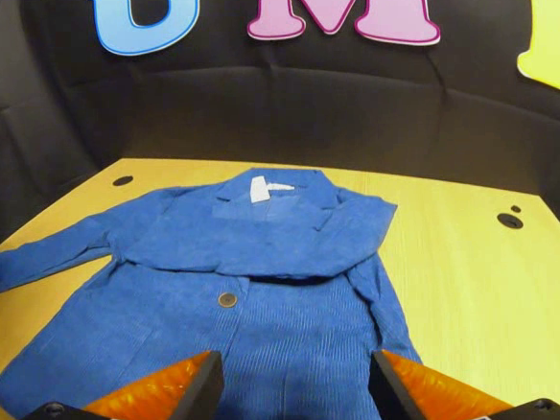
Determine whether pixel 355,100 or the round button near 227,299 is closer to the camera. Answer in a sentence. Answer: From the camera's viewpoint, the closer of pixel 355,100 and the round button near 227,299 is the round button near 227,299.
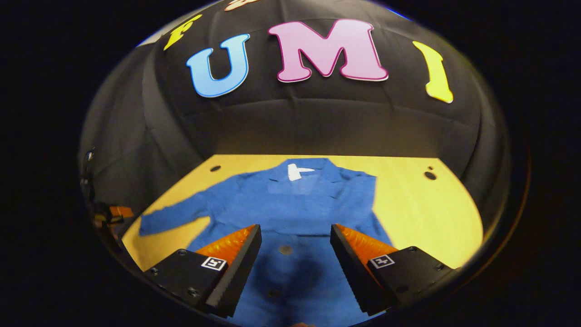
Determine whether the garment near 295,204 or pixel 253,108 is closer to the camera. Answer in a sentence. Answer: From the camera's viewpoint, the closer of the garment near 295,204 and pixel 253,108 is the garment near 295,204.
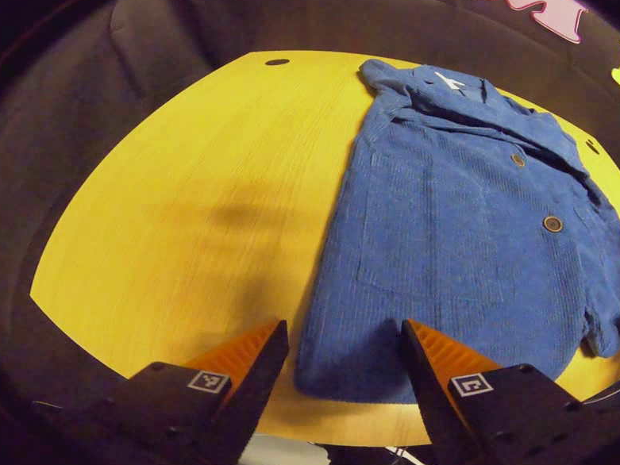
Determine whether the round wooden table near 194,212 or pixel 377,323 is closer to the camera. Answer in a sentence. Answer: From the camera's viewpoint, the closer of the round wooden table near 194,212 and pixel 377,323 is pixel 377,323.
